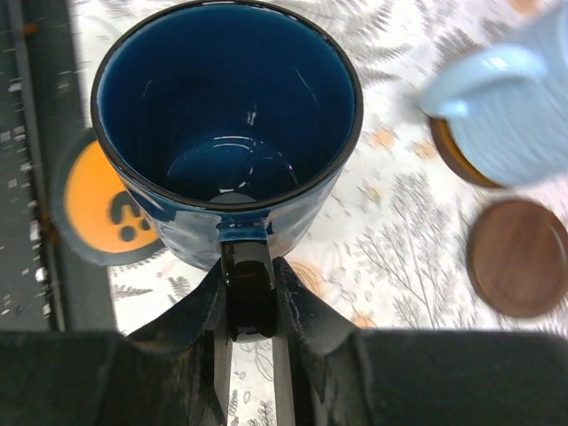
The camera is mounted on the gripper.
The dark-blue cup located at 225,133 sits 0.191m from the camera.
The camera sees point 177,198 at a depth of 0.113m.
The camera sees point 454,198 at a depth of 0.289m.
